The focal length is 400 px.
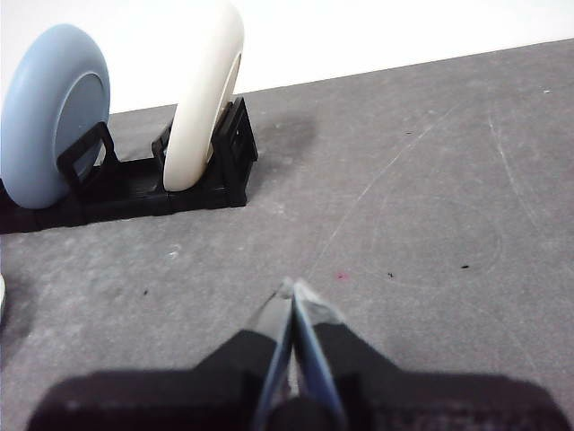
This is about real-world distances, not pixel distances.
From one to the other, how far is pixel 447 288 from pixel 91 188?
1.307ft

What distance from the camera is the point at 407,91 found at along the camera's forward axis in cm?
61.6

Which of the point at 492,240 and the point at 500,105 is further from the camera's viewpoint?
the point at 500,105

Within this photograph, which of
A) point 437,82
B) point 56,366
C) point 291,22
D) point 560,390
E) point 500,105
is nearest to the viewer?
point 560,390

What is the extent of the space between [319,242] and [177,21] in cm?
55.7

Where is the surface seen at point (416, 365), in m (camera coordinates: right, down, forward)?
(0.071, 0.088, 0.237)

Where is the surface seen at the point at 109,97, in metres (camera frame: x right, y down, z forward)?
(-0.228, -0.145, 0.503)

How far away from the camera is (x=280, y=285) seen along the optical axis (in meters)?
0.314

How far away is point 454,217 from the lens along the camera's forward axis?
0.343m

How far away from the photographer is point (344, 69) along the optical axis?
29.00 inches

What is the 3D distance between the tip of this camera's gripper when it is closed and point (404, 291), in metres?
0.174

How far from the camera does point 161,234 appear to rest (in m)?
0.406

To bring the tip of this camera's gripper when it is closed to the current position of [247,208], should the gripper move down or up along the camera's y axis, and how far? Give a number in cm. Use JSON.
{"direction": "up", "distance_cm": 3.2}

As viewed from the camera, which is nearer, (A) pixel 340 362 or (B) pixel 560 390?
(A) pixel 340 362

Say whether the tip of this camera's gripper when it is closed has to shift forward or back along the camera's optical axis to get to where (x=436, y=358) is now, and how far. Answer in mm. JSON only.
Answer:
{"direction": "forward", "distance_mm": 105}

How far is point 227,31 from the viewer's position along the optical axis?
13.63 inches

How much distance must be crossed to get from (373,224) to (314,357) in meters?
0.275

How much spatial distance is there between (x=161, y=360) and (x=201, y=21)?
0.264 meters

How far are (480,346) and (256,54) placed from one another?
639mm

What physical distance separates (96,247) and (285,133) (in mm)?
287

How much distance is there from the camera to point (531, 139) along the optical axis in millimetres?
428

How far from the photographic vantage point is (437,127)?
0.493 m

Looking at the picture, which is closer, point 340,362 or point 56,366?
point 340,362

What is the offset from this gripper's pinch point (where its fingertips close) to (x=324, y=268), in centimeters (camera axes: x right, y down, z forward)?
(2.4, 1.7, 18.7)

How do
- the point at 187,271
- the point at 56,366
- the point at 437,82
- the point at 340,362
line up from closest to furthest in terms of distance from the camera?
the point at 340,362
the point at 56,366
the point at 187,271
the point at 437,82

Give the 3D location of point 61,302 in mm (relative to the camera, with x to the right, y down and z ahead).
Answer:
(-197, 74, 345)

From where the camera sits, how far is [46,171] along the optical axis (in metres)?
0.398
